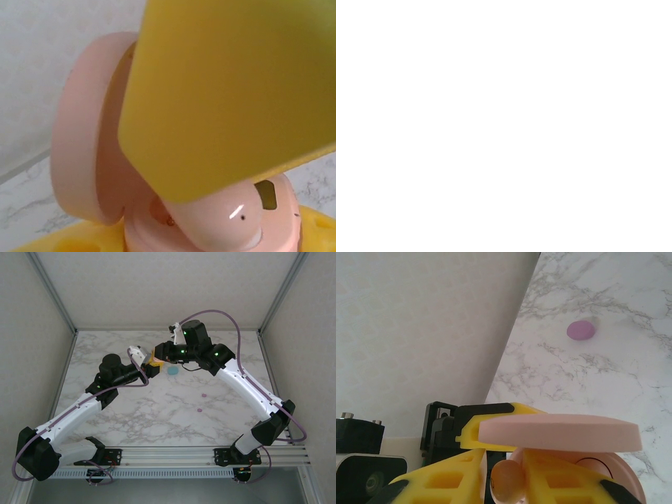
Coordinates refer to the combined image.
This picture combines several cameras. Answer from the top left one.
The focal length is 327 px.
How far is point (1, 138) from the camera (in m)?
0.538
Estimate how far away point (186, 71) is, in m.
0.039
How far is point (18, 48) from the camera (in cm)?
51.0
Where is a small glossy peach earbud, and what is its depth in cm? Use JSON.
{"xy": [216, 229], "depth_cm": 5.3}
